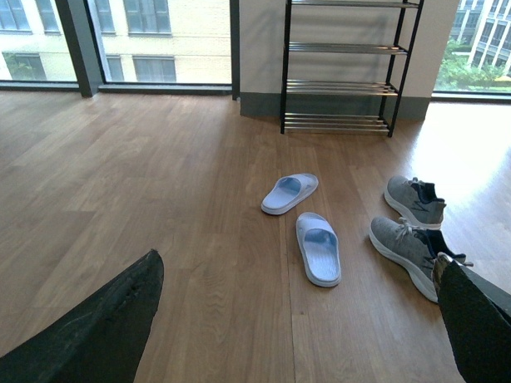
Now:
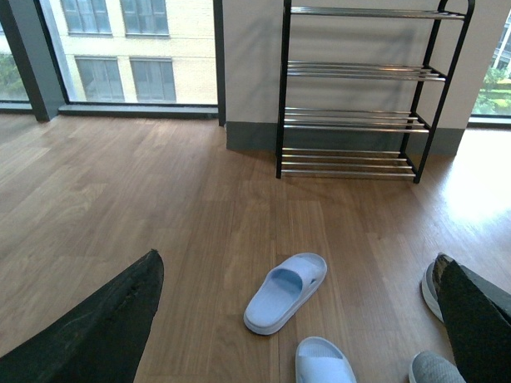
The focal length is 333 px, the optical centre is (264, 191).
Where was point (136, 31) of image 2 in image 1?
[138, 29]
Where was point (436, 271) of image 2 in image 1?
on the gripper
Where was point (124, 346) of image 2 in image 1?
on the gripper
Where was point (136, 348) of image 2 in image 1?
on the gripper
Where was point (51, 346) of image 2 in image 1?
on the gripper
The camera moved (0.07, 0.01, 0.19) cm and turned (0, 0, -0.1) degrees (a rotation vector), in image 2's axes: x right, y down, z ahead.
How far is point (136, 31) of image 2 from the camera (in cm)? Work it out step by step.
Match in image 1: (138, 29)
Lens distortion: small
With the camera's turn undone = (138, 29) rotated by (0, 0, 0.1) degrees = (138, 29)
Disparity in x = 138 - 136 = 2 px, too small to triangulate
Estimated depth ≈ 163.9 cm
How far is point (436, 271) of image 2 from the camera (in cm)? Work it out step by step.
Match in image 1: it moves with the camera, so can't triangulate
Estimated depth ≈ 9.9 cm
